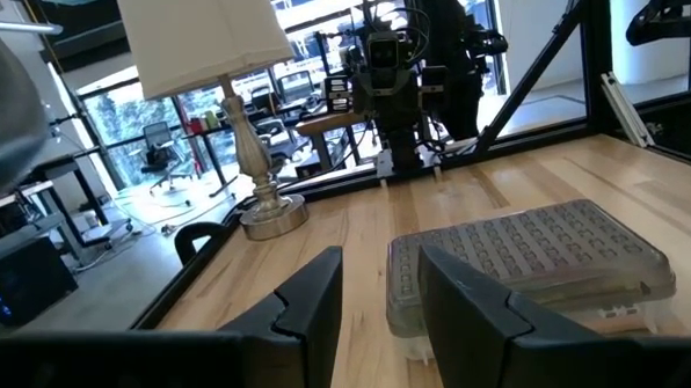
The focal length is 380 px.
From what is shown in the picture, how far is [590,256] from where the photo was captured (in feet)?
0.910

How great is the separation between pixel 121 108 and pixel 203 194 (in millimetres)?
1444

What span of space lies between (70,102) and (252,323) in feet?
17.991

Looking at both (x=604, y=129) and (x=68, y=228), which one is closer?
(x=604, y=129)

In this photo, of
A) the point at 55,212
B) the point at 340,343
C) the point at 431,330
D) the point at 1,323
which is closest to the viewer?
the point at 431,330

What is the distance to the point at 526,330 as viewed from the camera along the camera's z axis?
5.9cm

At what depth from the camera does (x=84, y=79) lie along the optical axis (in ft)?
14.618

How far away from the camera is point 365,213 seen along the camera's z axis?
644 mm

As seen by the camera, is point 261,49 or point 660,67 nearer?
point 261,49

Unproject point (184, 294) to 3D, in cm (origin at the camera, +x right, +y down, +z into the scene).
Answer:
(-23.7, 14.9, 55.3)

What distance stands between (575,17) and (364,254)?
1.818 feet

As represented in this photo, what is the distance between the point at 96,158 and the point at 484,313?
5230 millimetres

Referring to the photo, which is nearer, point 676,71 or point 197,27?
point 197,27

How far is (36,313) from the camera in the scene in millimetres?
2728

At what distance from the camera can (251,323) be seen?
6.3 centimetres

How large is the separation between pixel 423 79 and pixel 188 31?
0.353 metres

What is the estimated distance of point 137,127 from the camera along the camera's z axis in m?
4.491

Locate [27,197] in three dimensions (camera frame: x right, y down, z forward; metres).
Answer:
(-2.662, 0.029, 3.124)

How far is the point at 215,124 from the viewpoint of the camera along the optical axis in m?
4.118

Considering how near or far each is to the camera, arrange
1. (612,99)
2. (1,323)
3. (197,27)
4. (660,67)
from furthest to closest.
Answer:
(660,67), (1,323), (612,99), (197,27)

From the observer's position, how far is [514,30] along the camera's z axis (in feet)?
13.344

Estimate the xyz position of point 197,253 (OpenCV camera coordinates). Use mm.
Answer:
(-258, 103, 653)

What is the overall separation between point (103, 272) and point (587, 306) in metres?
3.749
